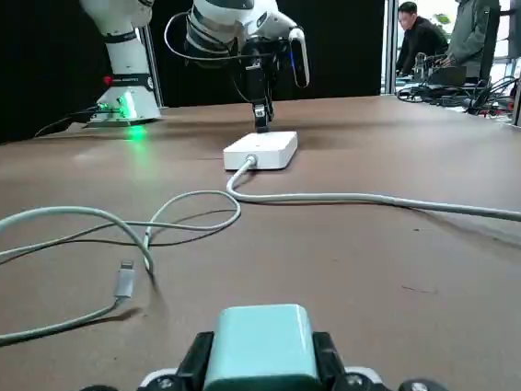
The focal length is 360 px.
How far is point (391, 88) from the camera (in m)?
1.77
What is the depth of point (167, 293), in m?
0.22
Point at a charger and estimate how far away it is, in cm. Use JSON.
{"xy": [261, 385], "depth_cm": 11.7}
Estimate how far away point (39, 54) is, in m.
0.98
